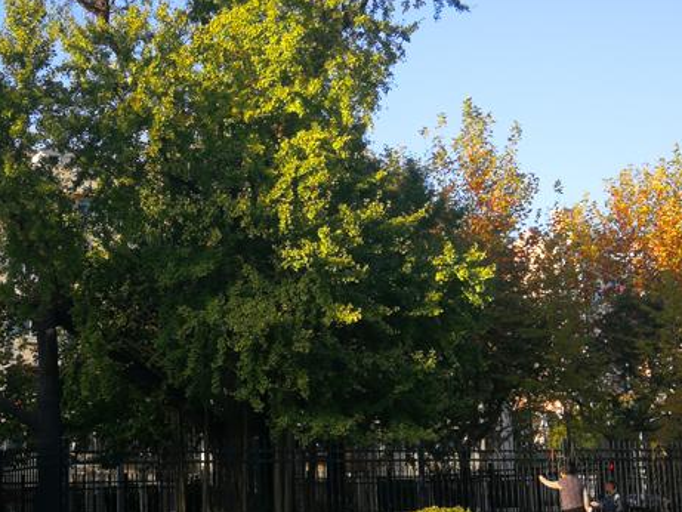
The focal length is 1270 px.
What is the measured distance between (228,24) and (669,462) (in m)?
13.4

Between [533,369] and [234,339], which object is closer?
[234,339]

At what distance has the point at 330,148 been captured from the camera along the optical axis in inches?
1033

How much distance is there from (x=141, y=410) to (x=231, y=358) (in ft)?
14.1

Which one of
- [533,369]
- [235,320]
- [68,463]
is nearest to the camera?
[68,463]

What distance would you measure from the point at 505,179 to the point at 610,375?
6.78 metres

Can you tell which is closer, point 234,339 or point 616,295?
point 234,339

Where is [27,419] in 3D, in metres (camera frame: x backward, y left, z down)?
(-27.64, 6.87, 3.58)

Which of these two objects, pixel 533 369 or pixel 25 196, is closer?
pixel 25 196

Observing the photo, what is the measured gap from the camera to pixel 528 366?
34.8 meters

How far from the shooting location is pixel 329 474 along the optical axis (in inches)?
962

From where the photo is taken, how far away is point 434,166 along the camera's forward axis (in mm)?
37356

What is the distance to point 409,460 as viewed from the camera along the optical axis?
25.0 meters

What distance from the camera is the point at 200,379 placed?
26.4m

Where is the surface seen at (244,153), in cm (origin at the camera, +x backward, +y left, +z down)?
(-2609, 198, -211)

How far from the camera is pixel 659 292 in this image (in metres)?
36.4

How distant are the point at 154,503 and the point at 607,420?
14089 mm

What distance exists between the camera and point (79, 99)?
27164mm

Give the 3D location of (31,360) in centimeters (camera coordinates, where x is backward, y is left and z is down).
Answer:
(-3875, 950, 321)

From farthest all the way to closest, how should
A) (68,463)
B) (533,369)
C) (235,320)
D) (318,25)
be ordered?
(533,369) → (318,25) → (235,320) → (68,463)

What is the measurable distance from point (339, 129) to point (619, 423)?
14.7 meters

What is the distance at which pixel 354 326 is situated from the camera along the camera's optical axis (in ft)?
91.4

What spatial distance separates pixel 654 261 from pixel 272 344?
57.1ft
